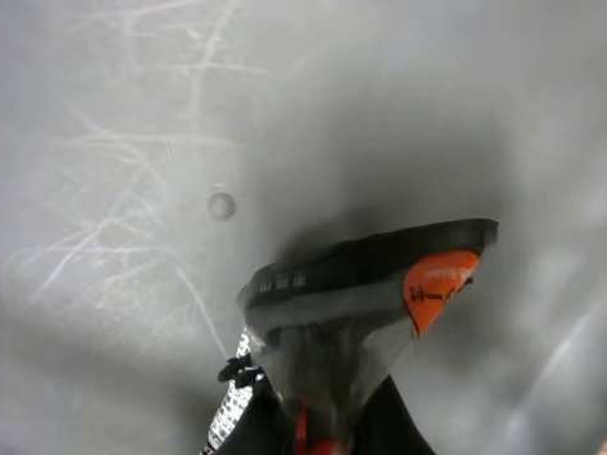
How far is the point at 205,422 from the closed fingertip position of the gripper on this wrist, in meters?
0.043

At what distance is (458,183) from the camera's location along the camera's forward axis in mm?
101

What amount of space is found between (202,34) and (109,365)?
0.086m

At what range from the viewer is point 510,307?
109 mm

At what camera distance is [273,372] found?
0.077 m

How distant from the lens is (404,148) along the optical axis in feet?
0.325

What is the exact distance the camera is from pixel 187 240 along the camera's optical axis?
103 millimetres

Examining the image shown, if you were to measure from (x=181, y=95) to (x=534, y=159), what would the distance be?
0.285 feet

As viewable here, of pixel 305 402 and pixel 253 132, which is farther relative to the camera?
pixel 253 132

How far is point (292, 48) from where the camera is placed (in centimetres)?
9.3

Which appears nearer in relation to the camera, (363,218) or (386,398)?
(386,398)

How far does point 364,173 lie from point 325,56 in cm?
2.9

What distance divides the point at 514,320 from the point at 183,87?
104mm

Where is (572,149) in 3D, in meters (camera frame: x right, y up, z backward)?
(0.068, 0.020, -0.098)

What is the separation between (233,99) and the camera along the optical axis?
0.095 meters

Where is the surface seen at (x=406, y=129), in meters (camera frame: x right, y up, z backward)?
(0.025, 0.024, -0.098)

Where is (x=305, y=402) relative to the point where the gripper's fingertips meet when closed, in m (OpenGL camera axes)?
(-0.005, 0.004, 0.024)

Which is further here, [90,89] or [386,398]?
[90,89]

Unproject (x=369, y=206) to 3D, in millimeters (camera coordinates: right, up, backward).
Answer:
(17, 5, -102)

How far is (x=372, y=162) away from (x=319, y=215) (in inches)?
0.73

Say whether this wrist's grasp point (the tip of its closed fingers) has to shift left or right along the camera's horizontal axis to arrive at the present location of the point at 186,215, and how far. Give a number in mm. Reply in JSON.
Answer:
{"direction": "left", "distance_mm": 33}

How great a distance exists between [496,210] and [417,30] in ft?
0.158

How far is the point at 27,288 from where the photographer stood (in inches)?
4.11

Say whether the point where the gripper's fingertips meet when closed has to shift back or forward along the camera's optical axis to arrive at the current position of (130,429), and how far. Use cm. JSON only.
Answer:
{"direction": "forward", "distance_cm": 2.0}

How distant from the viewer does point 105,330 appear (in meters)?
0.108
